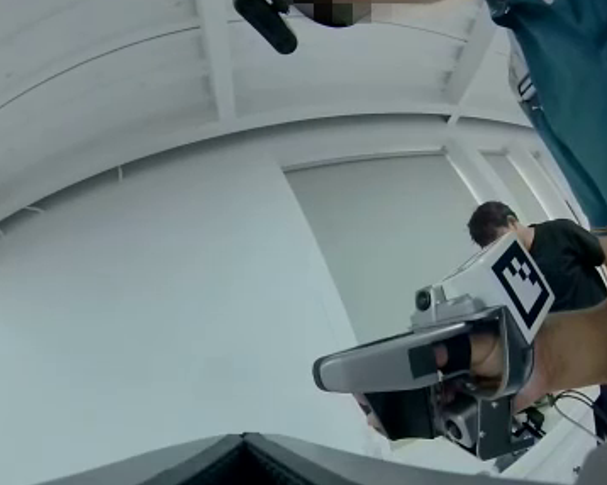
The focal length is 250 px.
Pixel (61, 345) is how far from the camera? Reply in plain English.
Pixel (61, 345) is at a depth of 80.8 centimetres.
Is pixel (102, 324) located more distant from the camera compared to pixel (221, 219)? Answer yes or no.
no
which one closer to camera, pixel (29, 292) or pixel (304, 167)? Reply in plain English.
Looking at pixel (29, 292) and pixel (304, 167), the camera sits closer to pixel (29, 292).
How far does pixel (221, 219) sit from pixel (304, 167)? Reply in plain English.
A string stretched from pixel (304, 167) to pixel (221, 219) would measure 72.9 centimetres.
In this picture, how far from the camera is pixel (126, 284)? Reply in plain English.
The photo places pixel (126, 284) at a depth of 102.6 centimetres.
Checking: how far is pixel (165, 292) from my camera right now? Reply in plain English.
The z-distance from the camera to pixel (165, 292) is 103.5 centimetres.
